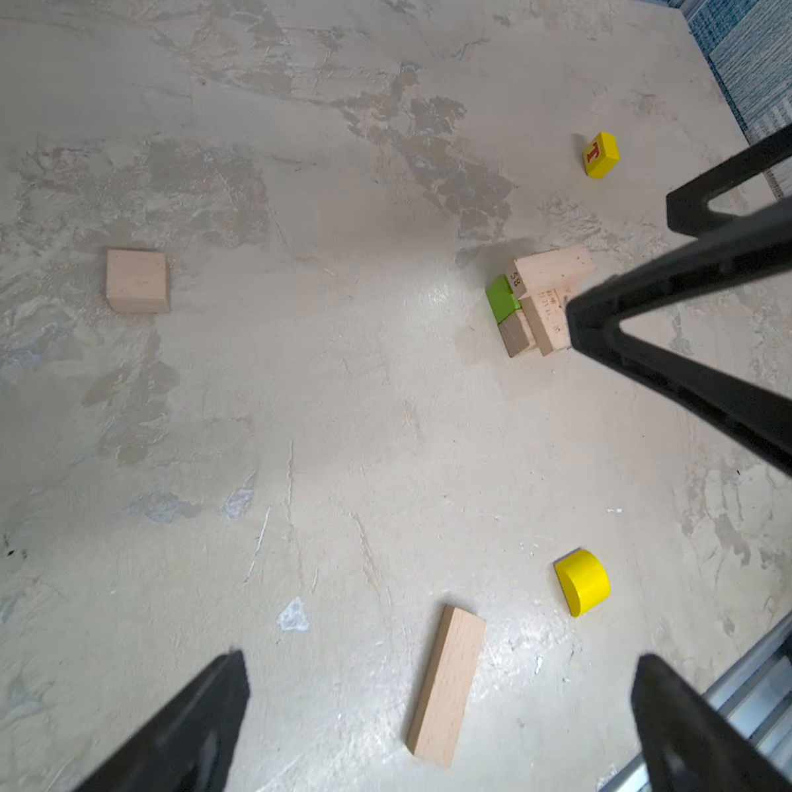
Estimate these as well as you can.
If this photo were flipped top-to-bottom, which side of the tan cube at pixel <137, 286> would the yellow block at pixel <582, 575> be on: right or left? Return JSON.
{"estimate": "right"}
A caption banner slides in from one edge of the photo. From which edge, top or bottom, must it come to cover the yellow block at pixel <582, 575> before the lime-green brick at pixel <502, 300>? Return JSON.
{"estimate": "bottom"}
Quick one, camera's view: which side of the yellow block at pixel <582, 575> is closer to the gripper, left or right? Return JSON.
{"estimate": "left"}
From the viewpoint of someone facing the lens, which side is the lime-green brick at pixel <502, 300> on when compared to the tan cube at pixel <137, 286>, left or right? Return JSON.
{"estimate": "left"}
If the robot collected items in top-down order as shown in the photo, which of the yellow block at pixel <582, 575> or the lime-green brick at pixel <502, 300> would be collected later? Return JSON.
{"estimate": "the yellow block"}
